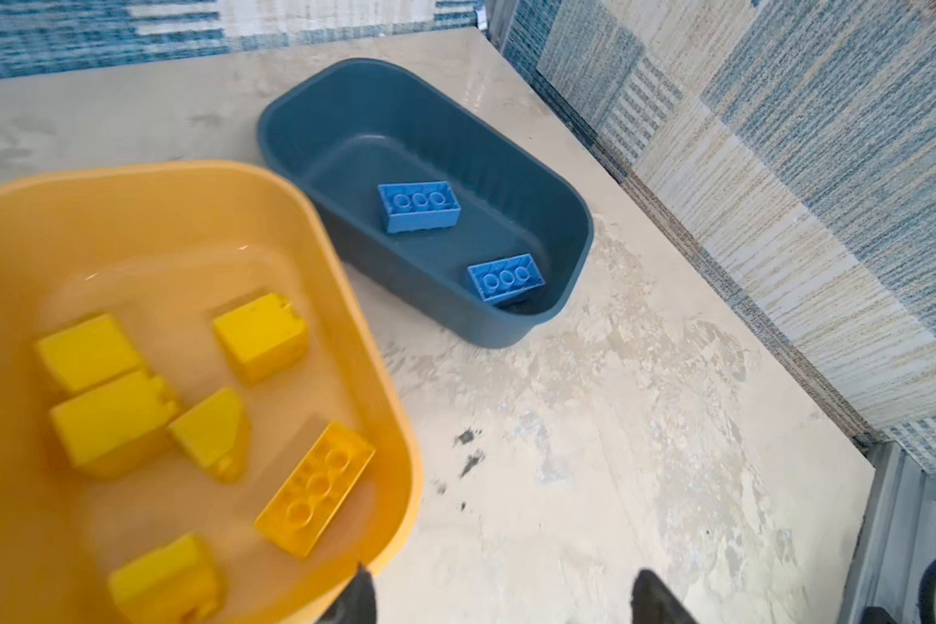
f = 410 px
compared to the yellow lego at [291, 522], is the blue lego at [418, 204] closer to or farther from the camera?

farther

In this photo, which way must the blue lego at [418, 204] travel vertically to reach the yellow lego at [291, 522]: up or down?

down

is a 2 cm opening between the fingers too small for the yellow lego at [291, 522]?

yes

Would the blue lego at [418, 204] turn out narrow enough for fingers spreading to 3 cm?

no

